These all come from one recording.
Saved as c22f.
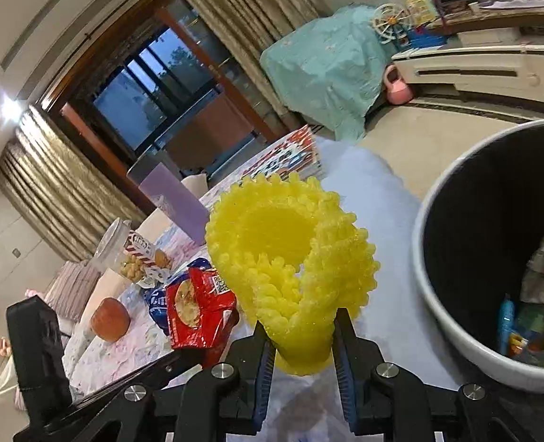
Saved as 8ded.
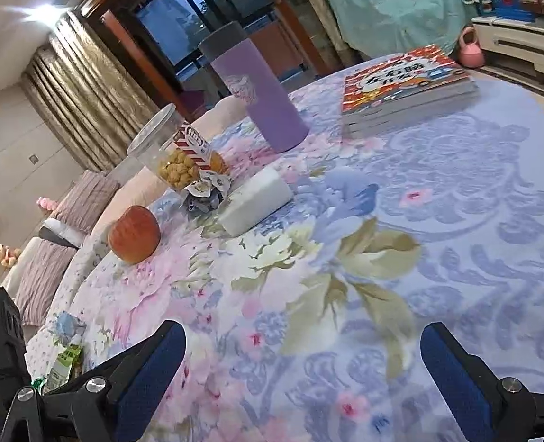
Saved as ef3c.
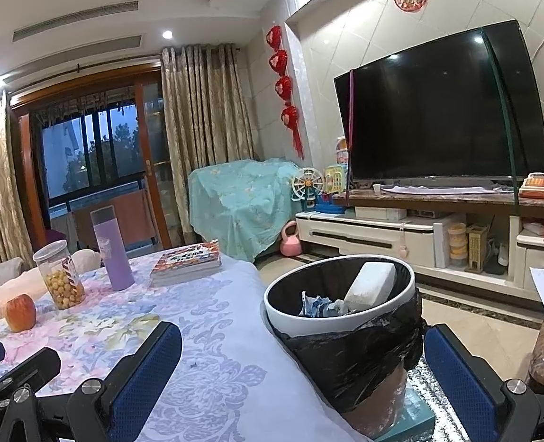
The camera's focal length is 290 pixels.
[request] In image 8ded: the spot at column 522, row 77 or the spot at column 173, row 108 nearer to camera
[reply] spot at column 173, row 108
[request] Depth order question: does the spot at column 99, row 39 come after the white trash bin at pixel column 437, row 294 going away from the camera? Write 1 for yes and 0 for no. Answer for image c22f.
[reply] 1
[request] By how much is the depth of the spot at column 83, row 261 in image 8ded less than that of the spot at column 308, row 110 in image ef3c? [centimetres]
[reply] 90.9
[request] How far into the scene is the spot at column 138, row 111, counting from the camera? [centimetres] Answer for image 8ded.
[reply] 235.2
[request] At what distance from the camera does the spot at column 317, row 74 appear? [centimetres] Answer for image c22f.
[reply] 164.0
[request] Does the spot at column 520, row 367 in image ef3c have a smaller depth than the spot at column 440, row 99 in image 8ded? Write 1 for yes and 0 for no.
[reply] 0
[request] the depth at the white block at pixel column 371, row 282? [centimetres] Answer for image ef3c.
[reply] 34.7
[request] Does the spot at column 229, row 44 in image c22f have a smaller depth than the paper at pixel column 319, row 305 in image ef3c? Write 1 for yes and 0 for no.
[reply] 0
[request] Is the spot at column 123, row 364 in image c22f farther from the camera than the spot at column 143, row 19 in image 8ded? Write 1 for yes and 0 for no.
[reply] 0
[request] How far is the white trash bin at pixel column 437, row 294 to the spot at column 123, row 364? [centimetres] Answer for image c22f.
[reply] 47.7
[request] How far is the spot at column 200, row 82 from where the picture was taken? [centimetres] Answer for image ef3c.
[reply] 278.4
